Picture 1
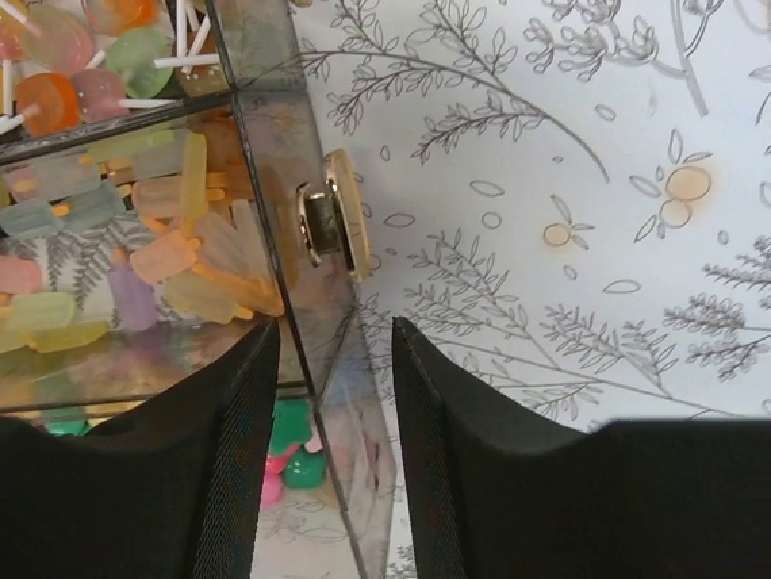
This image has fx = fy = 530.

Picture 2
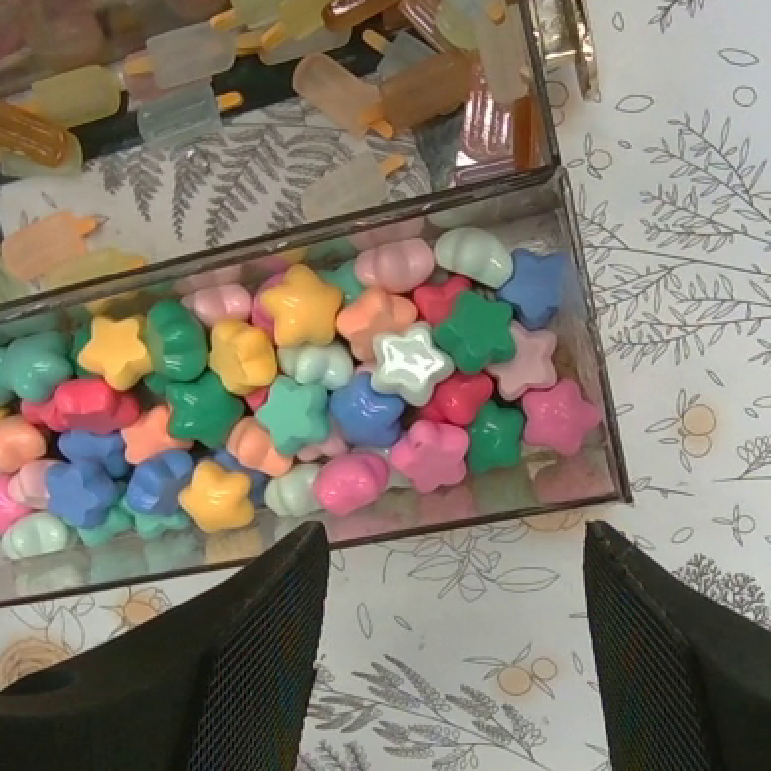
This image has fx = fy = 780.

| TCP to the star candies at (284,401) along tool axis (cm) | 7.5 |
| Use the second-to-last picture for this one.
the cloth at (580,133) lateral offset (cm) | right by 7.9 |
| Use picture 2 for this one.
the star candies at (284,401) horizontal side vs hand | left |
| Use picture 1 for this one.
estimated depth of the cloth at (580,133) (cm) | 17.0 |
